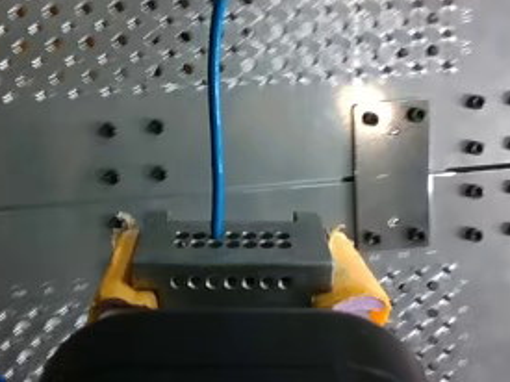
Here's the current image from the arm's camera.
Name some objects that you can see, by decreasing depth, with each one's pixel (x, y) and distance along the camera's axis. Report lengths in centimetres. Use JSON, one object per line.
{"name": "black screw", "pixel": [471, 234], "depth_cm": 38.0}
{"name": "black screw", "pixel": [473, 190], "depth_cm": 37.7}
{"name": "black screw", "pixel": [471, 147], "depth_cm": 37.4}
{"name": "black screw", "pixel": [414, 234], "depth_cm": 37.3}
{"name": "black screw", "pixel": [473, 101], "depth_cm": 36.9}
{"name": "black screw", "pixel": [414, 114], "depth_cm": 36.1}
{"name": "black screw", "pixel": [158, 173], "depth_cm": 35.9}
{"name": "black screw", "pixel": [112, 177], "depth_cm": 35.8}
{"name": "black screw", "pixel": [154, 127], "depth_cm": 35.5}
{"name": "black screw", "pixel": [108, 130], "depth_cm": 35.2}

